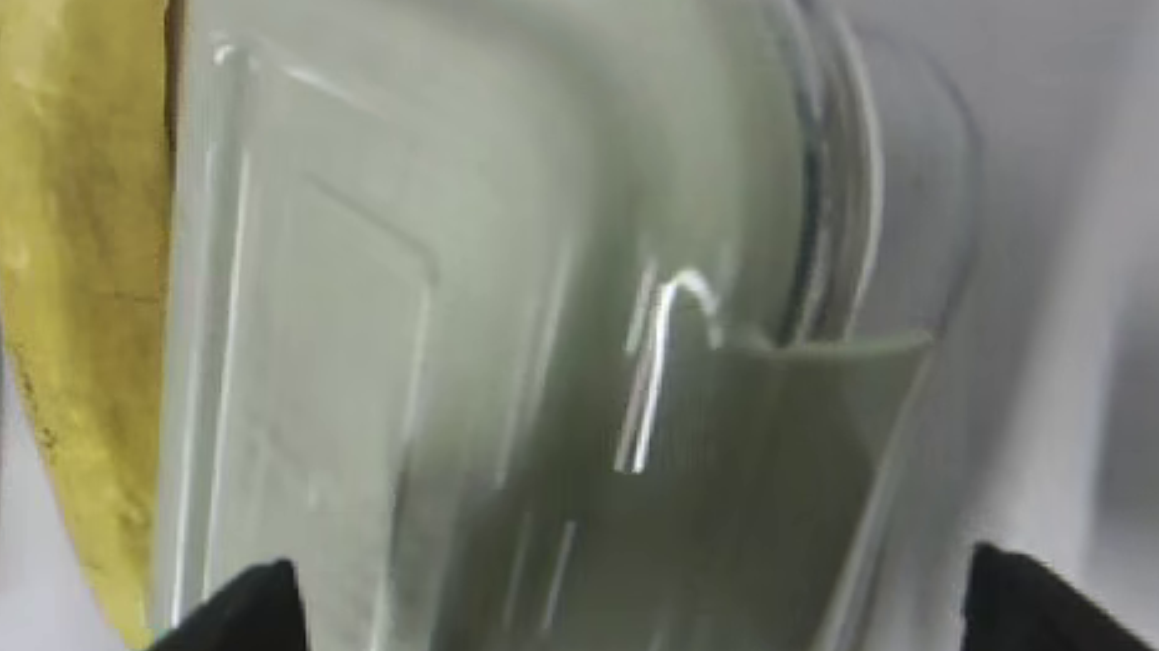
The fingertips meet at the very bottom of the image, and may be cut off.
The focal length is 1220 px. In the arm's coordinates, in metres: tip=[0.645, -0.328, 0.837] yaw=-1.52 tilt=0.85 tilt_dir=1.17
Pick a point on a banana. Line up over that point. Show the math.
Banana: at (78, 207)
Where the gripper would land: (630, 641)
Gap right in the picture ≈ -0.200 m
Gap up in the picture ≈ 0.051 m
Picture right, in the arm's axes = (cos(yaw), sin(yaw)) = (cos(-1.52), sin(-1.52)) = (0.051, -0.999)
Picture up, in the arm's axes = (-sin(yaw), cos(yaw)) = (0.999, 0.051)
Move = gap right × picture right + gap up × picture up = -0.200 × (0.051, -0.999) + 0.051 × (0.999, 0.051) = (0.041, 0.202) m
New position = tip + move = (0.645, -0.328) + (0.041, 0.202) = (0.686, -0.126) m
Length of the move = √(0.041² + 0.202²) = 0.206 m
Lined up before moving (within 0.02 m)? 0.206 ≥ 0.02, so no
